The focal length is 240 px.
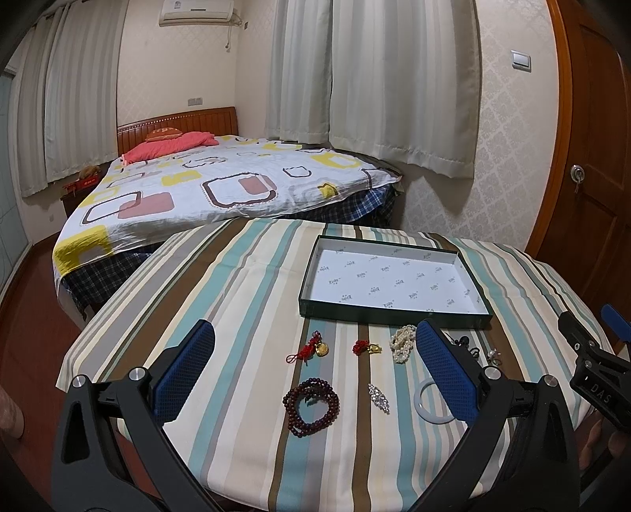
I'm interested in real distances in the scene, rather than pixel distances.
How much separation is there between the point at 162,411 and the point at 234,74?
315.7 centimetres

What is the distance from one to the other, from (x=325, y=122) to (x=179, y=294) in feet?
4.468

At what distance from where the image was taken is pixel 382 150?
1.058 meters

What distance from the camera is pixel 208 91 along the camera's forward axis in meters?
2.090

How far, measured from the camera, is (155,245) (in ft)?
1.937

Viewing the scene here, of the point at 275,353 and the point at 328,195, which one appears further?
the point at 328,195

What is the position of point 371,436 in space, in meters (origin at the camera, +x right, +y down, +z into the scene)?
(0.062, 0.202, 0.207)

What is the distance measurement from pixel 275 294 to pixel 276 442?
0.251m

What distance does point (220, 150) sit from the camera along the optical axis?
1563mm

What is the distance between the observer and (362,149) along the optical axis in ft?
3.874

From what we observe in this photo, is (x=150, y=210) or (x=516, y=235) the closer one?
(x=150, y=210)

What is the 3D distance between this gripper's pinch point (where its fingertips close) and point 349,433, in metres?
0.186

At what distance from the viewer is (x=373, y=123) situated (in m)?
1.049

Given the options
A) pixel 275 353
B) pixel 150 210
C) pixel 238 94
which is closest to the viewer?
pixel 275 353

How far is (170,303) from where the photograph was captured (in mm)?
370

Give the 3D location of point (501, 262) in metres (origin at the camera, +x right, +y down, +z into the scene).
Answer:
(0.500, 0.023, 0.513)

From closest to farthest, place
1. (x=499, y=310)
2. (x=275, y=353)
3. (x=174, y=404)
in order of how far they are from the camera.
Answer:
(x=174, y=404) → (x=275, y=353) → (x=499, y=310)

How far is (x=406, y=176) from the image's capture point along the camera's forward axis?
1134 millimetres

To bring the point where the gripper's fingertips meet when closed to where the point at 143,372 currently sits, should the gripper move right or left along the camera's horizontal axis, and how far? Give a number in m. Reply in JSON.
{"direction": "left", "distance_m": 0.060}

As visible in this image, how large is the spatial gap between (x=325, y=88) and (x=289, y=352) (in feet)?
4.842

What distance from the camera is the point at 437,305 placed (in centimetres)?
39.4

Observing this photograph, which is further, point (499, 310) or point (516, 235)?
point (516, 235)

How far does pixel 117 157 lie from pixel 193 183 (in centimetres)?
188.1

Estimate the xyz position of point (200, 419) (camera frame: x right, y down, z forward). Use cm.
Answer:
(-13.3, 19.1, 21.0)

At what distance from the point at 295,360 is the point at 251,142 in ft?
6.493

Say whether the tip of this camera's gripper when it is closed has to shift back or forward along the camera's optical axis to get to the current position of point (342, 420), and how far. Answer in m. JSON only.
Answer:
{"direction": "forward", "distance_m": 0.097}

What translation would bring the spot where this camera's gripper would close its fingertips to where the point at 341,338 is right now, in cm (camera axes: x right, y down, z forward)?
(3.8, 8.8, 20.5)
